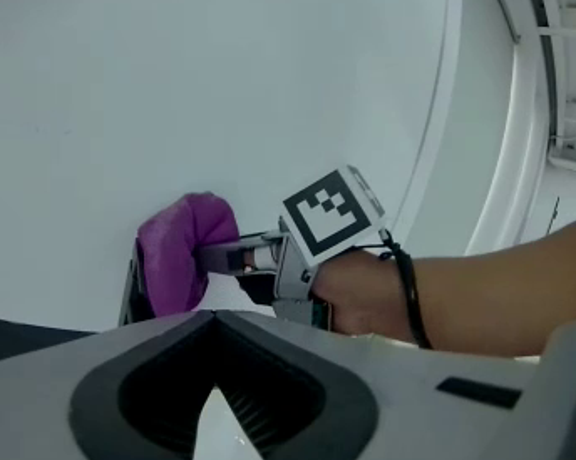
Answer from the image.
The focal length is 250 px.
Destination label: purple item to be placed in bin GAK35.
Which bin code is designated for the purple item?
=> The purple item is designated for bin GAK35.
please estimate depth for the cloth seen at (183,251)
Report lengths in centimetres. Digits only.
=> 24.0
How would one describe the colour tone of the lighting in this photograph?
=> Cool and slightly dim
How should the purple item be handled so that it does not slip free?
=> Grip a thick fold firmly
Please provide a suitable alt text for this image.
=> A person's arm extends beside a gripping device bearing a black-and-white square marker, with a purple item held in front of a pale wall.
